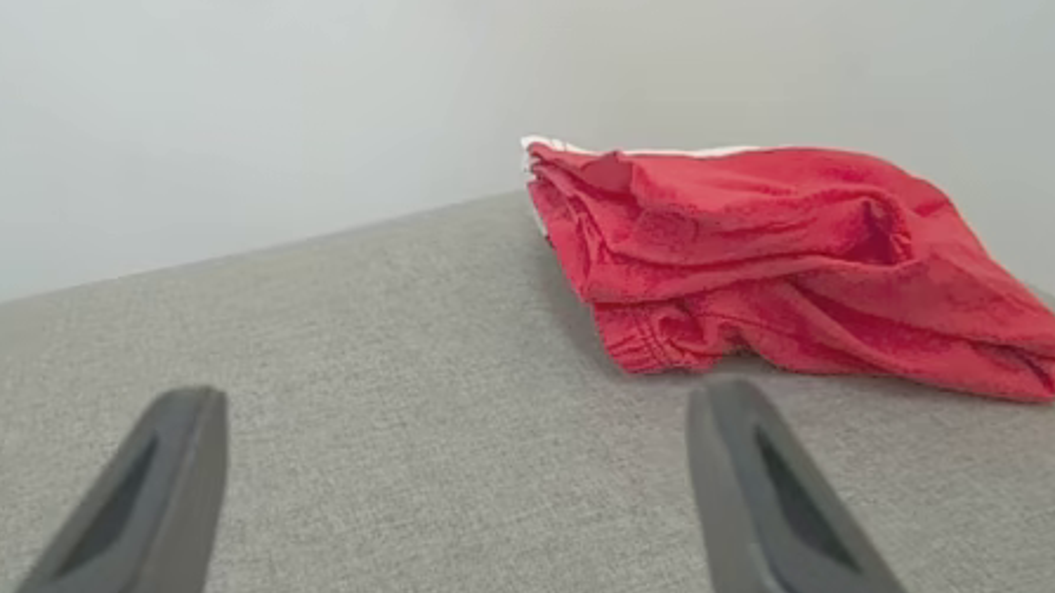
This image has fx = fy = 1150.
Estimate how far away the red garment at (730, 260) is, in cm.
34.2
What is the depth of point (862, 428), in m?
0.332
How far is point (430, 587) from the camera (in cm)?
28.6
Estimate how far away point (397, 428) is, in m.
0.346
